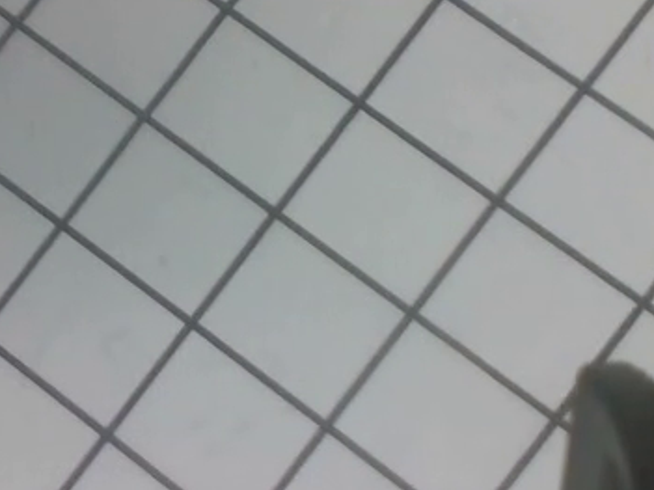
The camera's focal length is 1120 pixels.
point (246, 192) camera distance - 325 millimeters
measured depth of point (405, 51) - 328 millimeters
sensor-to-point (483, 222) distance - 326 millimeters
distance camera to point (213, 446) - 320 millimeters
